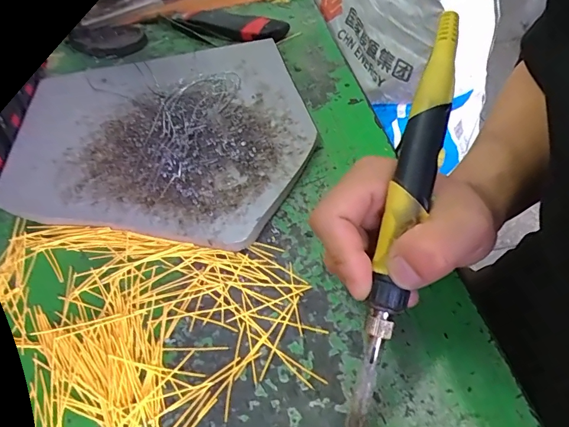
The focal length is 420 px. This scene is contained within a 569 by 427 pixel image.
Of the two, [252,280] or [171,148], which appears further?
[171,148]

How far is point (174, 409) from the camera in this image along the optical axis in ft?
0.697

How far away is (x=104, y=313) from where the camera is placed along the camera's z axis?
25.4 cm

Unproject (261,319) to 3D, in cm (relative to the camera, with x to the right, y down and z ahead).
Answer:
(-1.3, 6.1, 24.5)

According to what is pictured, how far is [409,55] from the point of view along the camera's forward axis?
0.564 metres

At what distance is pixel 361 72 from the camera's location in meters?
0.638

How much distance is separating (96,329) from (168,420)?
72 millimetres

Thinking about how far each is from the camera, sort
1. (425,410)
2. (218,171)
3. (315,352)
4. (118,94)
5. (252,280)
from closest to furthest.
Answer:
1. (425,410)
2. (315,352)
3. (252,280)
4. (218,171)
5. (118,94)

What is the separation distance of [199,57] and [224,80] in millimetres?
75

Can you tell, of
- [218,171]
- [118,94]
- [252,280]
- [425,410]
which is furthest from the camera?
[118,94]

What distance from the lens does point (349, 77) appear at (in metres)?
0.416

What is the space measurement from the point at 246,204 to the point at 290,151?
0.063 meters

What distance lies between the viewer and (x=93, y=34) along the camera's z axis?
1.809 ft

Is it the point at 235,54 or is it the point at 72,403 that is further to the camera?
the point at 235,54

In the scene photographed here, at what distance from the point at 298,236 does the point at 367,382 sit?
119 millimetres

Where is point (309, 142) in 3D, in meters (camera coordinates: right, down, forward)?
(0.020, -0.056, 0.334)

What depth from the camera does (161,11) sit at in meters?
0.575

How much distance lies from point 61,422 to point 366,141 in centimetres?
27.8

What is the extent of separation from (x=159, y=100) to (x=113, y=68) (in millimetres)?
114

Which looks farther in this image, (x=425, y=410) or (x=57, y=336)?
(x=57, y=336)

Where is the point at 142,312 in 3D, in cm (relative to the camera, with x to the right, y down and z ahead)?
(-8.4, 5.8, 24.9)

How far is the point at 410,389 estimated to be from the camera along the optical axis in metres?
0.211

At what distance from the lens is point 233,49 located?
46.2 cm
